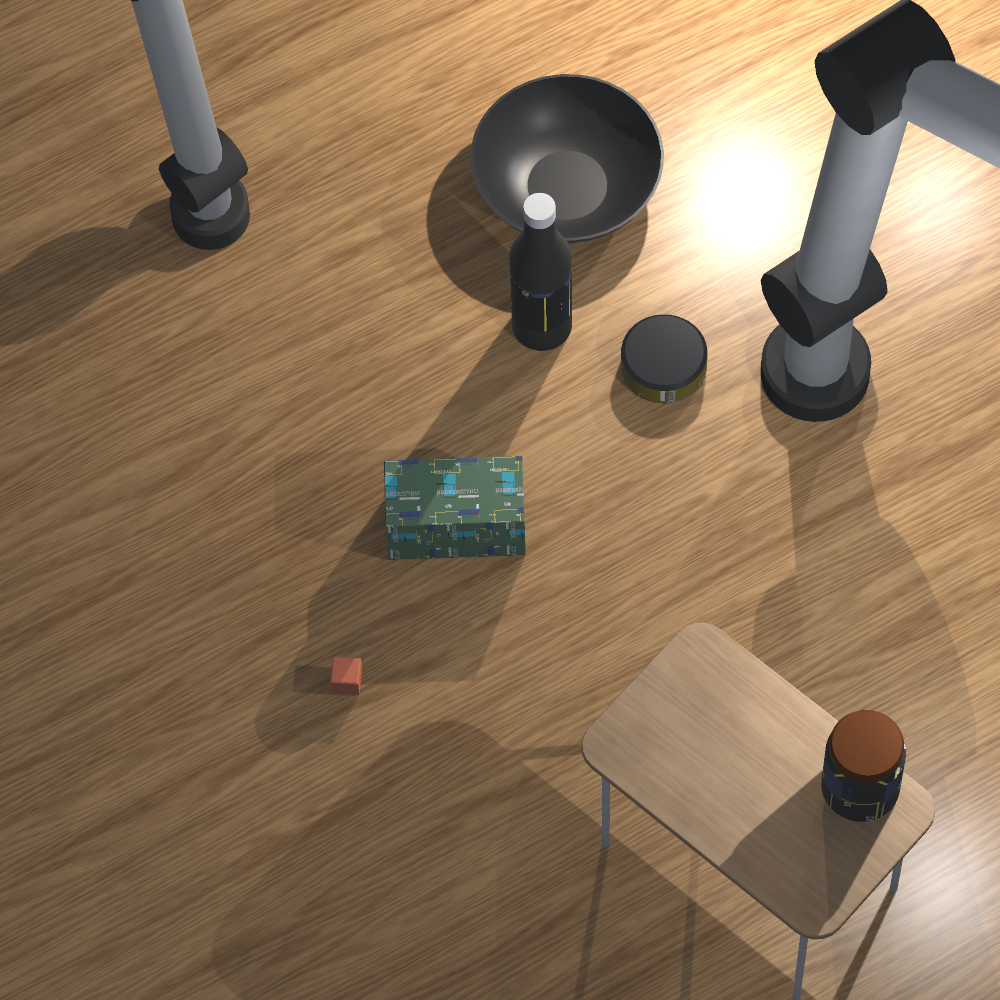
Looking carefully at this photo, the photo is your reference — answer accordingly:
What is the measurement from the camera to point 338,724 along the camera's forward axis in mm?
3953

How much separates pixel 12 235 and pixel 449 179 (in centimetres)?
44.4

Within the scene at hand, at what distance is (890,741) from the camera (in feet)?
11.783

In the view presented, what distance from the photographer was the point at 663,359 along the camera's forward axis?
4081 mm

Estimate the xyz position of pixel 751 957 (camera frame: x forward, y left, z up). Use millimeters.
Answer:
(3841, -232, -422)

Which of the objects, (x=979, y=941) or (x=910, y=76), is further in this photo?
(x=979, y=941)

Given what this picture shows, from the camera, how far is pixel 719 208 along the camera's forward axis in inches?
165.20

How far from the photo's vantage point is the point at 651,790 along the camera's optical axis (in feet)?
12.085

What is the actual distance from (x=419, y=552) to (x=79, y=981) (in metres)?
0.530

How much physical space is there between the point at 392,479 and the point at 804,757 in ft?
1.747

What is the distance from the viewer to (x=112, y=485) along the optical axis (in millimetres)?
4070

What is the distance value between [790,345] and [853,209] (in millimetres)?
327

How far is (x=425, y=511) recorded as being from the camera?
3967mm

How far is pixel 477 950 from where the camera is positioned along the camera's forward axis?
384.9 cm

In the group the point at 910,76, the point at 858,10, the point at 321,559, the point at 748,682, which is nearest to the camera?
the point at 910,76

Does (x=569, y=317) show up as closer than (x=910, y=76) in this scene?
No

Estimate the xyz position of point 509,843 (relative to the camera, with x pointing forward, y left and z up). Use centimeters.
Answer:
(389.6, -0.9, -32.1)
